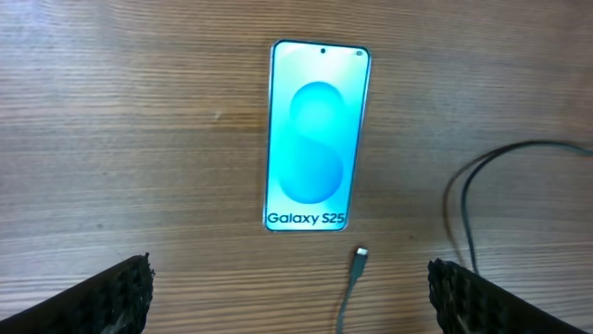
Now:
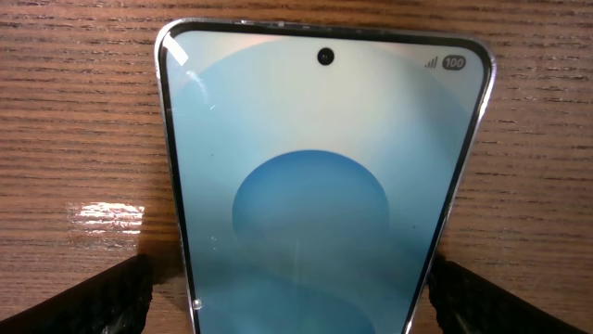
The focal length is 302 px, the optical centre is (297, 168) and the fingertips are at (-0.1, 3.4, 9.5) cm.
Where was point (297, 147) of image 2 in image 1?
[314, 80]
